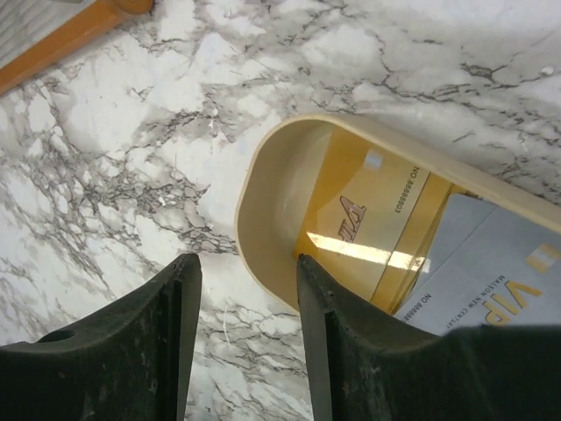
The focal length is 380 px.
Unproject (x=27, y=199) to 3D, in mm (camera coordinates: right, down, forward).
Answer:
(-314, -14, 453)

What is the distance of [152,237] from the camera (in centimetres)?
32.9

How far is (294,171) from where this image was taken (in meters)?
0.22

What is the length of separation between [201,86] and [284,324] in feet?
0.58

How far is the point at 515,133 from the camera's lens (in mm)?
170

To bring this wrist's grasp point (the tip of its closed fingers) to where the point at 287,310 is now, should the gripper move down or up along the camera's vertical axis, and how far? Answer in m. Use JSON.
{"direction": "down", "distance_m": 0.050}

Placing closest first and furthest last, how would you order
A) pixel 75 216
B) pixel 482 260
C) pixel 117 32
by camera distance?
pixel 482 260, pixel 117 32, pixel 75 216

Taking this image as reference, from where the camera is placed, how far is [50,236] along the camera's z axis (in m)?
0.44

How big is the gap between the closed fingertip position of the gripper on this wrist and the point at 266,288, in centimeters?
7.2

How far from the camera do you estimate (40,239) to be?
45.8cm

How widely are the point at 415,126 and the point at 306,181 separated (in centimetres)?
6.6

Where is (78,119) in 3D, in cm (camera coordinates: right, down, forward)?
(-19.4, -8.7, 35.3)

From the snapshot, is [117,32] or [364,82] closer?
[364,82]

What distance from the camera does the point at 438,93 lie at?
0.600 feet

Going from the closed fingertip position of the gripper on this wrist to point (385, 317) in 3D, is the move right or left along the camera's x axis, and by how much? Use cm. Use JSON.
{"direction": "right", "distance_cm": 3.6}

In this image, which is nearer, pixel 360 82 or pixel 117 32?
pixel 360 82

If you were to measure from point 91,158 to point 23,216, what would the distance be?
20.1 cm

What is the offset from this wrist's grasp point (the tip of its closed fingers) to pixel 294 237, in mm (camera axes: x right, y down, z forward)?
(21, -3, 86)

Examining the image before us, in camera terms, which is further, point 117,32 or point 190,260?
point 117,32

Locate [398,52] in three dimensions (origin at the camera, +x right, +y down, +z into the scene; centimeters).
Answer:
(5.7, -7.7, 18.8)

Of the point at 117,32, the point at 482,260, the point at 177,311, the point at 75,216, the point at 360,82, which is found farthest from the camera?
the point at 75,216

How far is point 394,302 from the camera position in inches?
8.11

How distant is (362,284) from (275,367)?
11.2 centimetres

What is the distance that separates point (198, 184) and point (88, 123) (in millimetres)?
148

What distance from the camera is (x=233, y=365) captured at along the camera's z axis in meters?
0.31

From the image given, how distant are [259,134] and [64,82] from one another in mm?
235

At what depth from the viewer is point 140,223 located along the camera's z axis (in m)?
0.34
